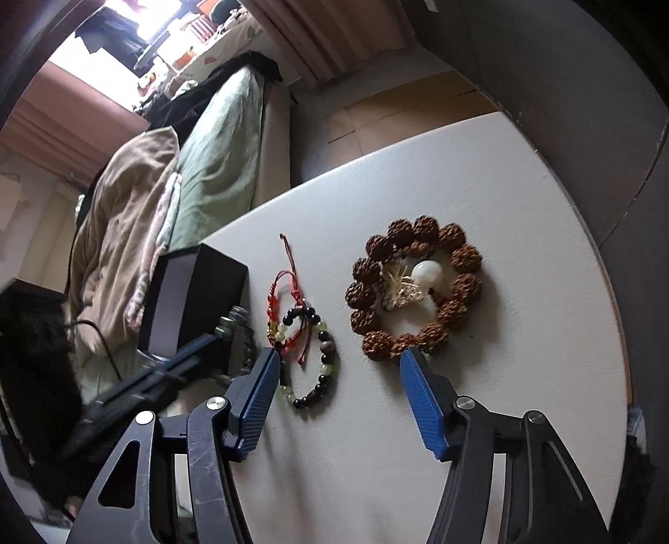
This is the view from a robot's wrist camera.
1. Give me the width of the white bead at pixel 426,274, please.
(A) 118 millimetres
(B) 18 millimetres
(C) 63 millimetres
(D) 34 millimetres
B
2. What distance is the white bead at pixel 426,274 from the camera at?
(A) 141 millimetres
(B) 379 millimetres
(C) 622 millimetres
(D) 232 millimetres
A
